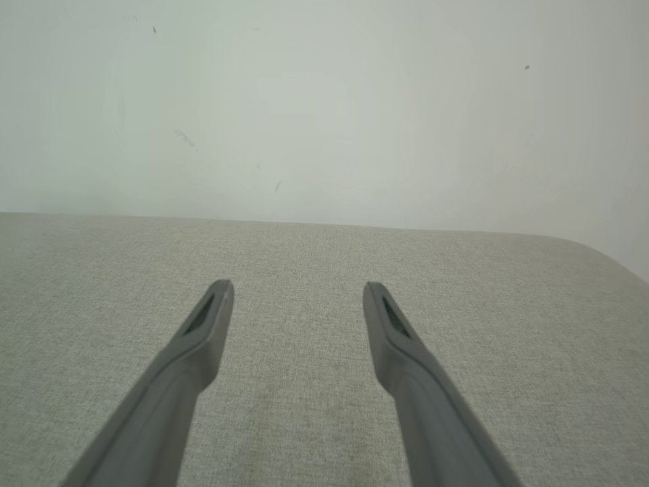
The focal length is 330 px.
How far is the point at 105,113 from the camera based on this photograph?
538mm

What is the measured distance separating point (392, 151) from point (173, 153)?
376 mm

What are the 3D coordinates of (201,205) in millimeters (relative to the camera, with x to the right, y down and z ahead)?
(-232, -70, 614)

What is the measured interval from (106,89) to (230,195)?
264 millimetres

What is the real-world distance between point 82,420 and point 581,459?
0.273 m

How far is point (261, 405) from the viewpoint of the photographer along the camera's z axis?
0.627 ft

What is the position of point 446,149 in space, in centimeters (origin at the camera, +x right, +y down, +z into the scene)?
(19.5, -15.1, 55.2)

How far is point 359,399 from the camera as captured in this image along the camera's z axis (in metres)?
0.201

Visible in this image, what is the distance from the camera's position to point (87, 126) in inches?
21.63

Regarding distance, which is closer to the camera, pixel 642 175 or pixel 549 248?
pixel 549 248

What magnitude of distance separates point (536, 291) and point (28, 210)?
87.1 centimetres

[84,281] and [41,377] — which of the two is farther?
[84,281]

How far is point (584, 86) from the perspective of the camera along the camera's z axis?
0.501m

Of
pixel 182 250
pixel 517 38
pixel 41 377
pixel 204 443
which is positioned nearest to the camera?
pixel 204 443

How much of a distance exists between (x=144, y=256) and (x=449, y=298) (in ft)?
0.951

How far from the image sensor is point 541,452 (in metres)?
0.184

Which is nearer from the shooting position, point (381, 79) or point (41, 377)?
point (41, 377)

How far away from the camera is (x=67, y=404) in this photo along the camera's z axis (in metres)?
0.181

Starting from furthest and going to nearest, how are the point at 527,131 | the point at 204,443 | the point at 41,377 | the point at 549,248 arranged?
the point at 527,131 > the point at 549,248 > the point at 41,377 > the point at 204,443

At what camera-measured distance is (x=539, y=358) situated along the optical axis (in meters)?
0.241

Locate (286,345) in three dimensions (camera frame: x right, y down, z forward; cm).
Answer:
(-2.6, 7.1, 23.0)

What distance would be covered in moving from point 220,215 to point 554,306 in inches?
20.43

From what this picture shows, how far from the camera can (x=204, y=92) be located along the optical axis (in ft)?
1.702
